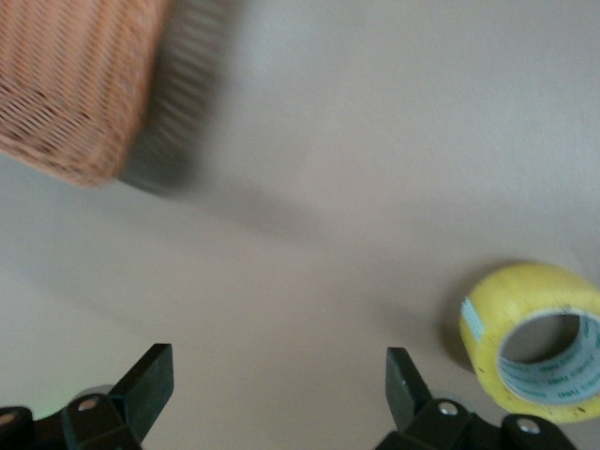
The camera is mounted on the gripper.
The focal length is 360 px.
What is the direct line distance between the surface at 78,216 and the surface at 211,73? They're about 19.3 centimeters apart.
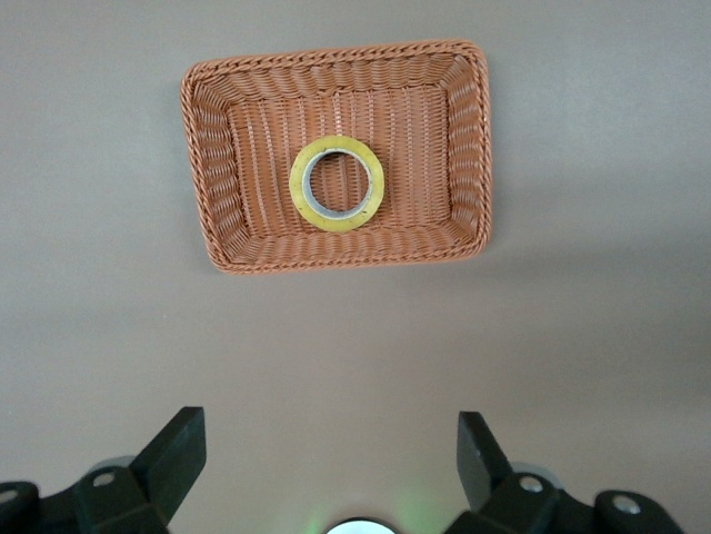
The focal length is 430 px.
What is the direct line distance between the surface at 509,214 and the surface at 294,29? They're about 35.6 centimeters apart.
